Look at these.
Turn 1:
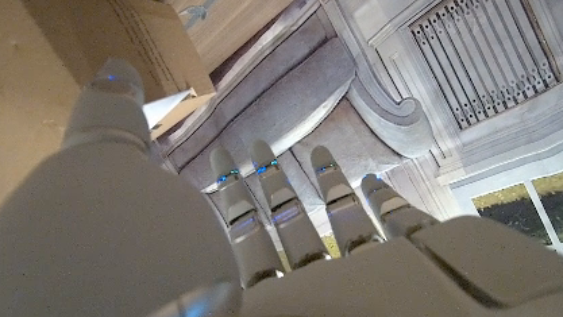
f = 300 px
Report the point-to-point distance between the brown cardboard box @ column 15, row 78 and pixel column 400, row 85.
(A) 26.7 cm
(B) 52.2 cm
B
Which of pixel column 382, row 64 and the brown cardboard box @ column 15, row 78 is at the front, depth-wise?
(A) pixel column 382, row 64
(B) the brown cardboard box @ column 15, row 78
B
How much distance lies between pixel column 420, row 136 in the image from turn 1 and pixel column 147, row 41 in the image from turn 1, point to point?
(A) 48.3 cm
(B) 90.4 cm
A
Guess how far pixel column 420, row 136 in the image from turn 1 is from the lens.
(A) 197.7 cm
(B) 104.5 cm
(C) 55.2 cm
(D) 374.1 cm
C
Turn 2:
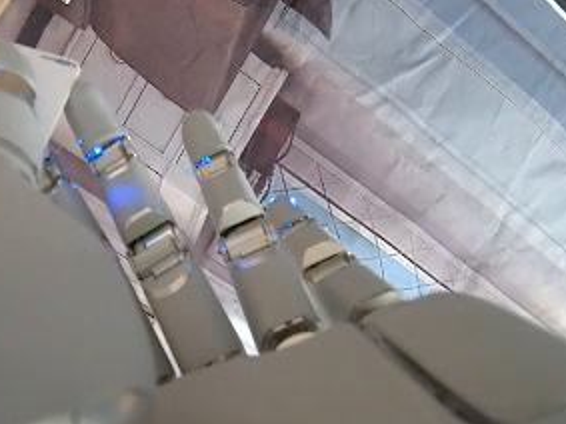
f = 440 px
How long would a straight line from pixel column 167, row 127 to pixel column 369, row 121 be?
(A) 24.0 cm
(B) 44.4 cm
A
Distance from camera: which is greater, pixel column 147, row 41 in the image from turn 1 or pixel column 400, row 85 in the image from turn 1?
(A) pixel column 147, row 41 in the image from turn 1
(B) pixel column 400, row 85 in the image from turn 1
B
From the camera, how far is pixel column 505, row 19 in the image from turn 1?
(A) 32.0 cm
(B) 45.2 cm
B
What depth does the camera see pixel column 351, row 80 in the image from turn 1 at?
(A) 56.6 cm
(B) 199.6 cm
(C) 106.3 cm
A
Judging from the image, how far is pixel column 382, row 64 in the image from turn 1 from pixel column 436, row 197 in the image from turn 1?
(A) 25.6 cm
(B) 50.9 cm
A
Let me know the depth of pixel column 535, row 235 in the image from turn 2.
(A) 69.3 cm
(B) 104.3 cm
A
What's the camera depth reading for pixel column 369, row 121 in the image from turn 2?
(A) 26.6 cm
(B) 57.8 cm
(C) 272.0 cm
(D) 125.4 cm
B
